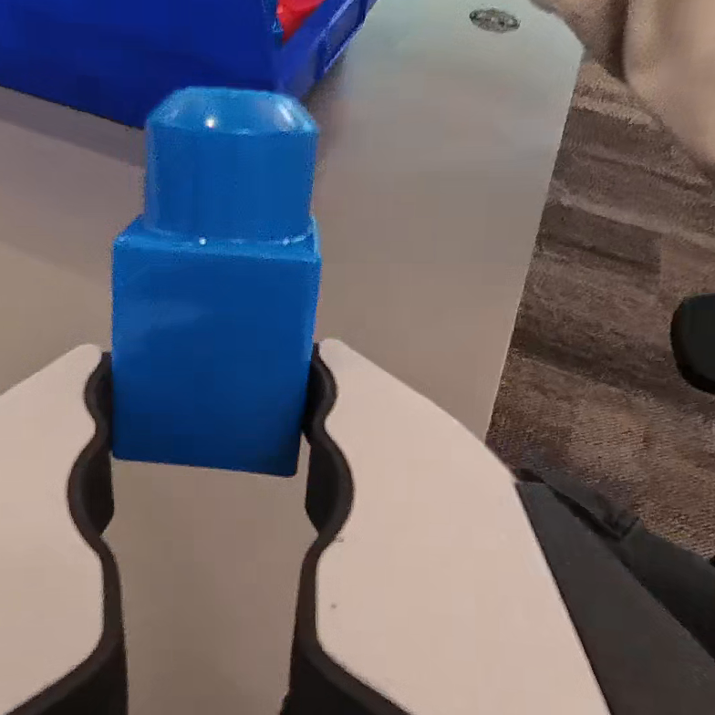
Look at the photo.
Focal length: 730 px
Q1. Can you tell how far the spot at pixel 345,148 is from the camera? (in mm)
A1. ~429 mm

Q2. At what distance from the camera does the spot at pixel 72,491 appear? (in mm)
A2. ~85 mm

Q3. Tell me how far into the scene the spot at pixel 445,427 sits, measured from the camera. (in mm)
A3. ~107 mm

Q4. How far does the spot at pixel 469,161 lie from the point of view of this shot? (in mm)
A4. ~438 mm

